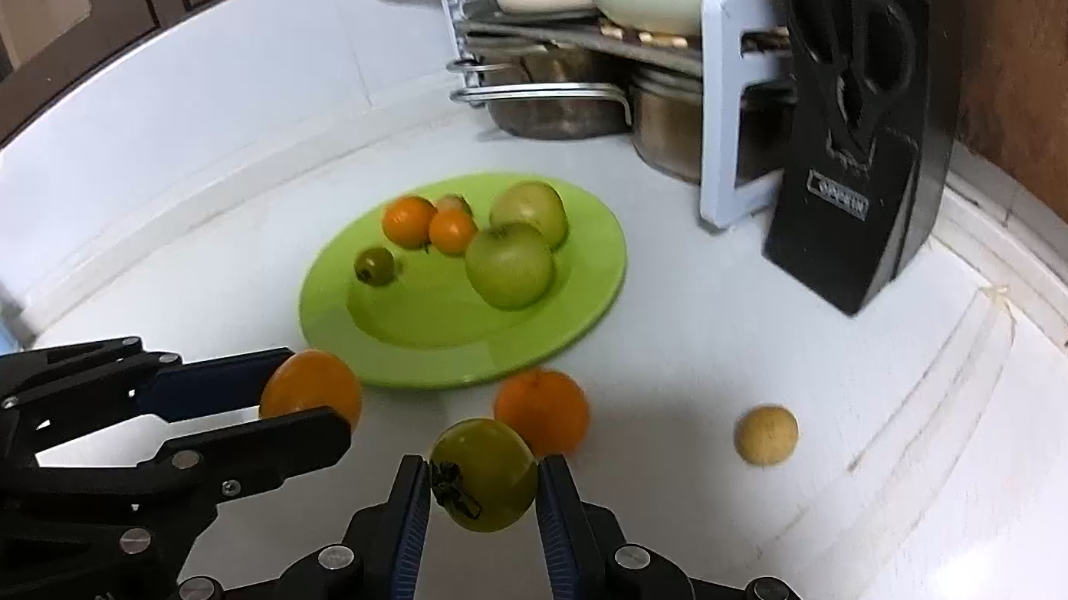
Input: how wide would u say the small round green tomato seen at 485,473 is
Measure in inches.
Output: 1
Input: closer one? the small round tan fruit seen at 767,435 / the small round green tomato seen at 485,473
Output: small round green tomato
